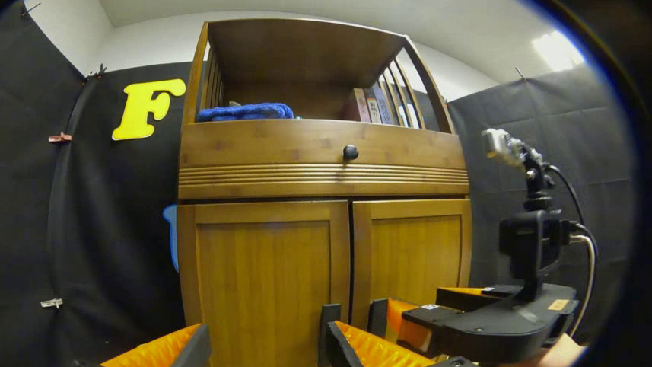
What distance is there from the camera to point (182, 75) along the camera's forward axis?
0.848 meters

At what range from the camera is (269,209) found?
0.372 m

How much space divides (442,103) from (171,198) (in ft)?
2.953

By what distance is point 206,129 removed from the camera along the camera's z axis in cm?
37.9

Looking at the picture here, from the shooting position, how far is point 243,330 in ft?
1.054

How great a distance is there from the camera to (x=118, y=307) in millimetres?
539

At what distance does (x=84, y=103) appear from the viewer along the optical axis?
620 mm

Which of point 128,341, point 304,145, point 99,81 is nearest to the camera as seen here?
point 304,145

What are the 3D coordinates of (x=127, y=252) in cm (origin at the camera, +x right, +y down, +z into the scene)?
(-68.9, 26.3, 61.2)

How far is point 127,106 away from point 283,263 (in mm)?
962

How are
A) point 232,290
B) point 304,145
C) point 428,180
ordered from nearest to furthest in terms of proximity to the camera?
point 232,290 < point 304,145 < point 428,180

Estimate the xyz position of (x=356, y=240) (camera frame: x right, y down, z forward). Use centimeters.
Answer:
(5.4, 10.6, 39.8)

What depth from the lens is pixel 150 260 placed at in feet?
2.111

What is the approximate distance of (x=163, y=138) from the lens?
2.461ft

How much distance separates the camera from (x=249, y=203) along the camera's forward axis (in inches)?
14.40

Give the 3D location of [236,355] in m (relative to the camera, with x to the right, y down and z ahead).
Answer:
(-0.139, 0.346, 0.306)

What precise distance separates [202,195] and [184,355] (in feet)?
1.012

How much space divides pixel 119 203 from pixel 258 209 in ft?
2.208

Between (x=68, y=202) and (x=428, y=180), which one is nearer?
(x=428, y=180)

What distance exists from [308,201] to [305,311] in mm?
211

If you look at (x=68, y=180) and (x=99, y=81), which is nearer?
(x=68, y=180)

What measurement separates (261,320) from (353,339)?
294 millimetres

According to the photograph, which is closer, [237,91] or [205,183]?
[205,183]
